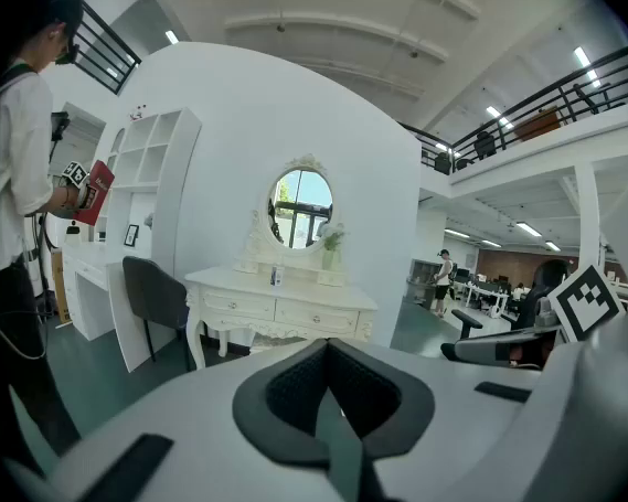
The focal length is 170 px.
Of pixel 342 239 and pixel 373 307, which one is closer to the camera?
pixel 373 307

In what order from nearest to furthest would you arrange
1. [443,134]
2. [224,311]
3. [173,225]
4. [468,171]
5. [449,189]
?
[224,311], [173,225], [468,171], [449,189], [443,134]

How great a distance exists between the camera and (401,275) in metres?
1.18

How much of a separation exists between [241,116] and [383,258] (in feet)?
5.10

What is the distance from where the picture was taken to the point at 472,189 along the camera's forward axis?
239.0 centimetres

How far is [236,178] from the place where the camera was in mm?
1093

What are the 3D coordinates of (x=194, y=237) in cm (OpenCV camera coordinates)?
(-88.1, -10.6, 110.2)

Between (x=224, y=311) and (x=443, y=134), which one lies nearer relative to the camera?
(x=224, y=311)

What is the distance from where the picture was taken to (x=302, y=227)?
44.95 inches

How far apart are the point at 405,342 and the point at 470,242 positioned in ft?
18.55

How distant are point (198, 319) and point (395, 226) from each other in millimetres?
1395

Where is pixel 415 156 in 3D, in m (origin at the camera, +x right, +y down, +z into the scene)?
(0.822, -0.797, 1.145)

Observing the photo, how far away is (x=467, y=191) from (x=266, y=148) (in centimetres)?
371.3

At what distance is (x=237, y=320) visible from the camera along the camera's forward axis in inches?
28.92

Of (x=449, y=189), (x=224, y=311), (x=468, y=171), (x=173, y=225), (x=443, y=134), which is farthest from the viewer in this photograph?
(x=443, y=134)

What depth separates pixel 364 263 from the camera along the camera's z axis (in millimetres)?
1156

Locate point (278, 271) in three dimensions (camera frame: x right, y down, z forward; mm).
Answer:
(-172, 101, 801)

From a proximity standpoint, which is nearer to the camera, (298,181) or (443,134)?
(298,181)

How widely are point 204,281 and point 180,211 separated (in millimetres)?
770

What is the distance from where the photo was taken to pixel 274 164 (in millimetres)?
1098

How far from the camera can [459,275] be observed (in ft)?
15.21

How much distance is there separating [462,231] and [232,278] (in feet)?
21.83

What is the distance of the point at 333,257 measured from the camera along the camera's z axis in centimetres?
107.2
